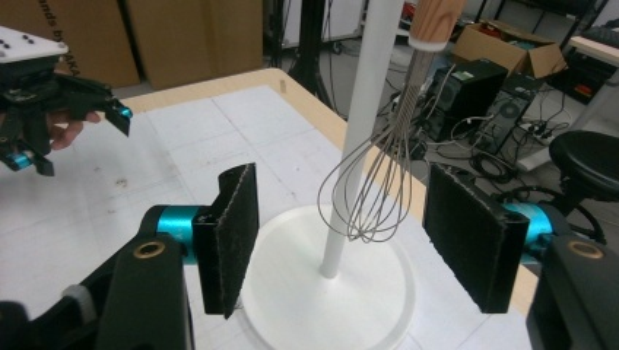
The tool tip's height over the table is 26.4 cm.
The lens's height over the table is 34.4 cm.
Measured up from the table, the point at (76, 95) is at 13.8 cm.
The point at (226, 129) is 0.0 cm above the table.
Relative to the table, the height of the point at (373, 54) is 27.3 cm.
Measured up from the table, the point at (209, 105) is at 0.0 cm.
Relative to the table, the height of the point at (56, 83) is 15.2 cm.
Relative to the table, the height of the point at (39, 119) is 13.0 cm.
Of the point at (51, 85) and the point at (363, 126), the point at (51, 85) is lower.
